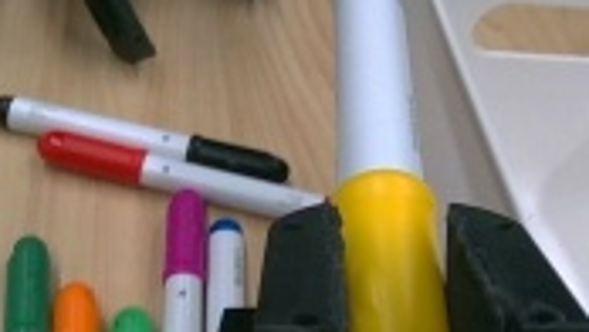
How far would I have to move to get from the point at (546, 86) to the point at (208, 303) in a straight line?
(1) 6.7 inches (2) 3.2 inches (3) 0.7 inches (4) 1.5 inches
(1)
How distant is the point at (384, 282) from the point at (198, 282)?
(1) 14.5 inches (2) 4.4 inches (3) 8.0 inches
(3)
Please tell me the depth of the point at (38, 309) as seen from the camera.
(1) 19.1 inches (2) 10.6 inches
(2)
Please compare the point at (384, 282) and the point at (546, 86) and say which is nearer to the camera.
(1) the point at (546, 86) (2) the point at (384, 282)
(2)
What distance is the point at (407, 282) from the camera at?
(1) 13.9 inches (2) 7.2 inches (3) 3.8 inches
(3)
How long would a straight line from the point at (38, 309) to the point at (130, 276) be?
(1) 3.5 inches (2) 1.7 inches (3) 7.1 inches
(2)
